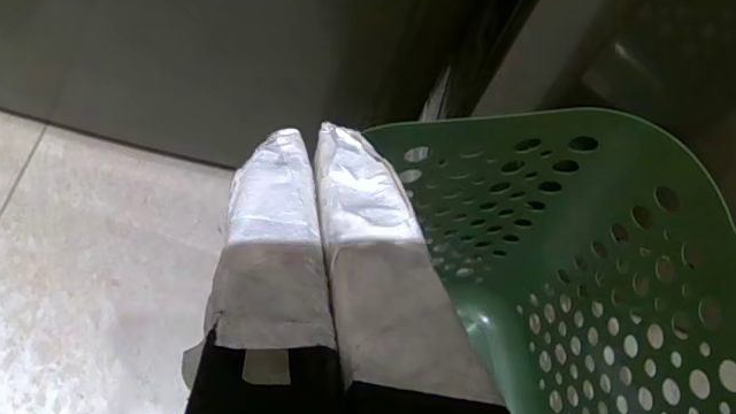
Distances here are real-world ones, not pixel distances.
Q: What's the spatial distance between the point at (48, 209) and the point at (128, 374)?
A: About 7.8 in apart.
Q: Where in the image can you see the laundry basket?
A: (660, 340)
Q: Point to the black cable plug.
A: There isn't a black cable plug in this view.
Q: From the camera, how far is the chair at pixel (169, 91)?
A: I can't find the chair in this picture.
